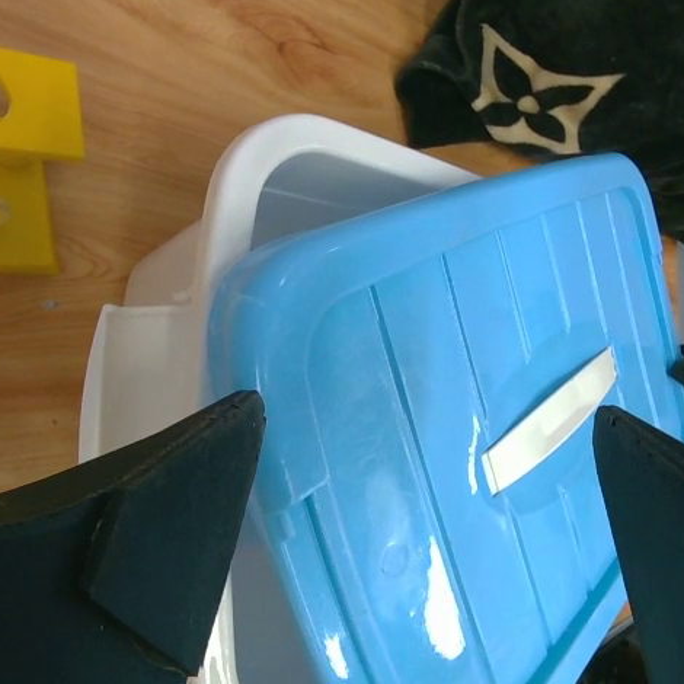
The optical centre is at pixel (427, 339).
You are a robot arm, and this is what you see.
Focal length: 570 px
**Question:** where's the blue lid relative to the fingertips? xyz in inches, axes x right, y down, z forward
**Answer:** (-0.4, -0.8, 2.3)

